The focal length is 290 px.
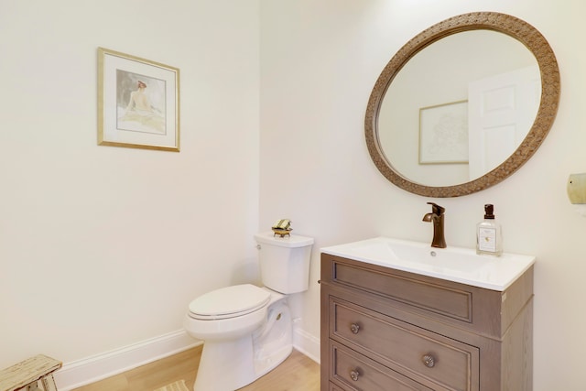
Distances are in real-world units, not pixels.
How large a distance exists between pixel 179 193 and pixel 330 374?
58.4 inches

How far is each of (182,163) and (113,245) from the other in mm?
691

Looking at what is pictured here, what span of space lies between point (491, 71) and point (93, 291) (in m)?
2.37

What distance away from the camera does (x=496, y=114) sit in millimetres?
1173

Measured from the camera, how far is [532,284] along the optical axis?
107cm

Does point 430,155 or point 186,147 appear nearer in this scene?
point 430,155

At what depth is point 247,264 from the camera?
2.40m

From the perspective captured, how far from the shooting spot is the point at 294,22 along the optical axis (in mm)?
2076

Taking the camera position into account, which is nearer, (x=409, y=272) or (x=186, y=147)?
(x=409, y=272)

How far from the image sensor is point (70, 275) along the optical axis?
5.44 ft

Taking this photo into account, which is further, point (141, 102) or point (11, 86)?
point (141, 102)

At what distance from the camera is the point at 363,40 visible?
1.63 meters

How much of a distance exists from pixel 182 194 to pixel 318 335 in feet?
4.44

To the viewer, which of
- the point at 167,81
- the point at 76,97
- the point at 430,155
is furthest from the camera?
the point at 167,81

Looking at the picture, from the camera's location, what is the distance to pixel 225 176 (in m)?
2.26

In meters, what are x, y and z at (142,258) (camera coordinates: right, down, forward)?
(-1.00, 0.42, 1.89)

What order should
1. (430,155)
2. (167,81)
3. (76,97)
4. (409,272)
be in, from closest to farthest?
(409,272) → (430,155) → (76,97) → (167,81)

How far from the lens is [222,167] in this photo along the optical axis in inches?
88.3

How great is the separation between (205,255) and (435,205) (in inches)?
64.2

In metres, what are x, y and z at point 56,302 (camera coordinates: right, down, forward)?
(-1.34, 0.61, 1.62)

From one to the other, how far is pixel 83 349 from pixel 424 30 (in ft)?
8.36

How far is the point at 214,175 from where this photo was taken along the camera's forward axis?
86.7 inches

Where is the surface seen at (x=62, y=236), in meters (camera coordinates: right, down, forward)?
(-1.32, 0.24, 1.63)
